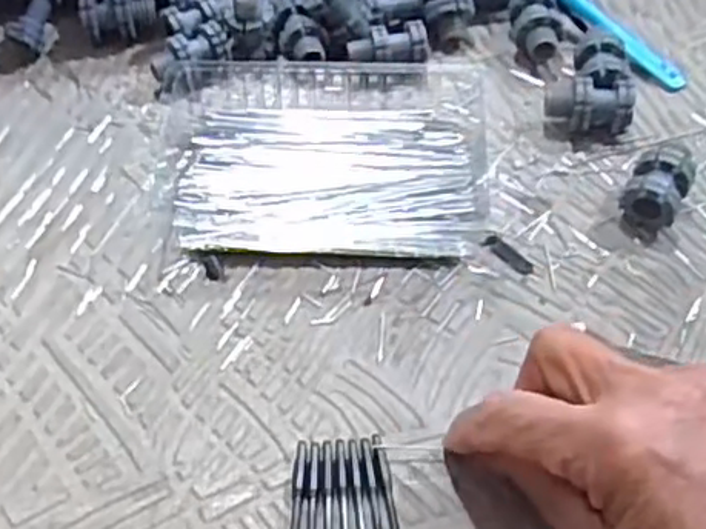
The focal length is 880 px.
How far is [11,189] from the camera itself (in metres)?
0.396

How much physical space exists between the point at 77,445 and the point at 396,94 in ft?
0.723

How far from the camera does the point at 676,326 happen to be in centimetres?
34.4

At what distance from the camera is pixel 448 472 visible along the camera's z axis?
311mm

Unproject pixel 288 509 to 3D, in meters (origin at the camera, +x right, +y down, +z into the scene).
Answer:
(-0.022, 0.084, 0.302)

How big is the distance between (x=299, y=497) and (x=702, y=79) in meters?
0.279

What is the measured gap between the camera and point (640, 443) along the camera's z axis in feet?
0.786

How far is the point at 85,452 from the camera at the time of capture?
0.315 meters

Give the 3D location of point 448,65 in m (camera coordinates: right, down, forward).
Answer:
(0.047, -0.099, 0.441)

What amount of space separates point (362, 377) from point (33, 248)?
15.5 centimetres

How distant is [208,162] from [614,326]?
7.37 inches

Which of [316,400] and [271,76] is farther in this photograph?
[271,76]

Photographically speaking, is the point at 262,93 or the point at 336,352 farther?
the point at 262,93

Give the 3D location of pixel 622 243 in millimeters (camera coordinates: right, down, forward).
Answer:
(111, -9, 370)

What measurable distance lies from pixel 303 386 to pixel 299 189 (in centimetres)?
9.7

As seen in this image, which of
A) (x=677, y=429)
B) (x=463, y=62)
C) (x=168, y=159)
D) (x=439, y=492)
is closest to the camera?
(x=677, y=429)

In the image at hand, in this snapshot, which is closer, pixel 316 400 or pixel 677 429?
pixel 677 429

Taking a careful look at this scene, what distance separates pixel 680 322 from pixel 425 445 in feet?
0.369

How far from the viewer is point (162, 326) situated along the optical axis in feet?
1.144

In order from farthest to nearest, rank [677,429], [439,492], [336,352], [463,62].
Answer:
[463,62], [336,352], [439,492], [677,429]

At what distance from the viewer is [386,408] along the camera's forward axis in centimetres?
32.6

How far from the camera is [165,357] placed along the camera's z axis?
13.39 inches

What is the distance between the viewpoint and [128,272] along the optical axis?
0.365 m
